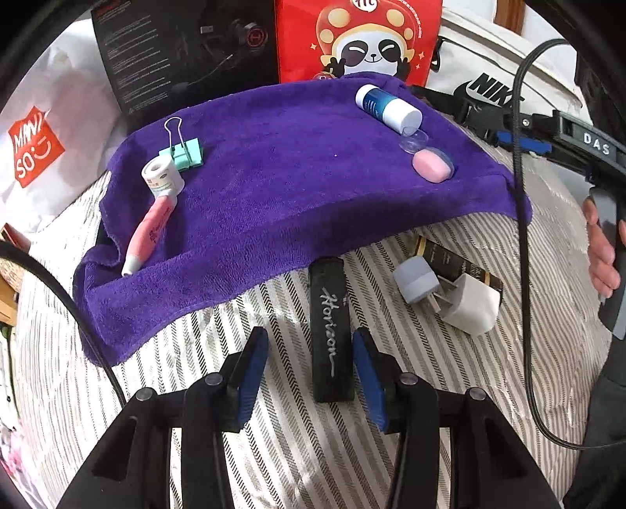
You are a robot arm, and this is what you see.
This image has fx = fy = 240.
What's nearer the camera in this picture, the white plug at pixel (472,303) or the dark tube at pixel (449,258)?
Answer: the white plug
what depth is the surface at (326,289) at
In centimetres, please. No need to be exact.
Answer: 13 cm
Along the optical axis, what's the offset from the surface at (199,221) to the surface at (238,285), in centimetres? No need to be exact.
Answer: -3 cm
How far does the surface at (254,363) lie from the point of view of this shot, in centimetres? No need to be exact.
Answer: 9 cm
